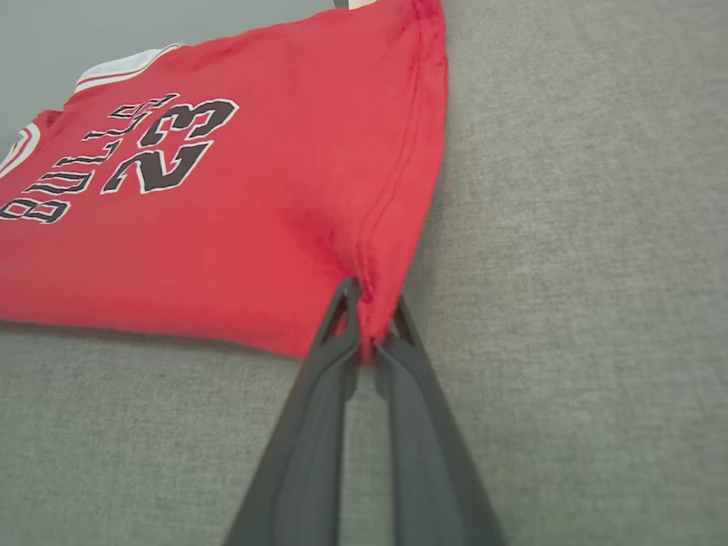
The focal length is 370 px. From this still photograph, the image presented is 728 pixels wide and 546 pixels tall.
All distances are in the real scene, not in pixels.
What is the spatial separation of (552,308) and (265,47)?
0.29 m

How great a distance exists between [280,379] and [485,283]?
82mm

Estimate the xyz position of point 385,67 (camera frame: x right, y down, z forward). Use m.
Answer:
(0.012, -0.119, 0.213)

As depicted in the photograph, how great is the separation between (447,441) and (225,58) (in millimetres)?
347

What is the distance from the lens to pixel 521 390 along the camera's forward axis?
0.11 meters

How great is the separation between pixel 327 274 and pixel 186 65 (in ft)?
0.98

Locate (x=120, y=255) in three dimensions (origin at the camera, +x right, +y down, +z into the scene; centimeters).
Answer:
(-11.8, -0.9, 18.1)

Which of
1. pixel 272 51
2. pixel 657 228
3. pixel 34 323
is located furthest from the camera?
pixel 272 51

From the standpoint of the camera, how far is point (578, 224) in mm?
131

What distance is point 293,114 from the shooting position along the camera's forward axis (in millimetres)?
211

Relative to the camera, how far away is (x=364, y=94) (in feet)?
0.66

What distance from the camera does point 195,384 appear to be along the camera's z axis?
5.74 inches

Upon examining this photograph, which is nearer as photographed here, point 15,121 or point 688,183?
point 688,183

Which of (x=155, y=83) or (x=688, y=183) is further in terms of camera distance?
(x=155, y=83)

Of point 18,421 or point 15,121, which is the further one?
point 15,121

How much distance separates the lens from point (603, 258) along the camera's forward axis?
0.12 metres

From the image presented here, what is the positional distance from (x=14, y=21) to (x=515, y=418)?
963mm

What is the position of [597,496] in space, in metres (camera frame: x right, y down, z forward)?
(0.062, 0.059, 0.095)

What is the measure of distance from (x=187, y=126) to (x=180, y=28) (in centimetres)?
51.4

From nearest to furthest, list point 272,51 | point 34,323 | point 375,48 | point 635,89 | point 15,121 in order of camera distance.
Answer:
point 635,89 → point 34,323 → point 375,48 → point 272,51 → point 15,121

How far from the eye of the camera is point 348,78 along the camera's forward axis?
0.717ft

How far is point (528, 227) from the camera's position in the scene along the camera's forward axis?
136mm

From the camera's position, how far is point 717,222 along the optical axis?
0.386 ft
